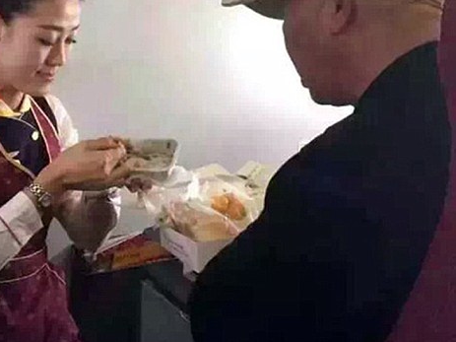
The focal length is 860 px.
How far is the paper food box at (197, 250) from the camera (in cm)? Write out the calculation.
Endpoints: (159, 228), (230, 242)
True size ≈ 11.3 cm
Size in the image = √((230 − 159)² + (242 − 228)²) = 72 px
Depth = focal length × true size / size in the image = 860 × 11.3 / 72 = 135.0 cm
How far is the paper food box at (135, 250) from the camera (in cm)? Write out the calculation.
Endpoints: (89, 265), (161, 244)
True size ≈ 15.3 cm
Size in the image = √((161 − 89)² + (265 − 244)²) = 75 px
Depth = focal length × true size / size in the image = 860 × 15.3 / 75 = 175.4 cm
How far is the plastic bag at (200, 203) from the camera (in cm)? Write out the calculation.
Endpoints: (144, 207), (258, 212)
True size ≈ 19.0 cm
Size in the image = √((258 − 144)² + (212 − 207)²) = 114 px
Depth = focal length × true size / size in the image = 860 × 19.0 / 114 = 143.3 cm
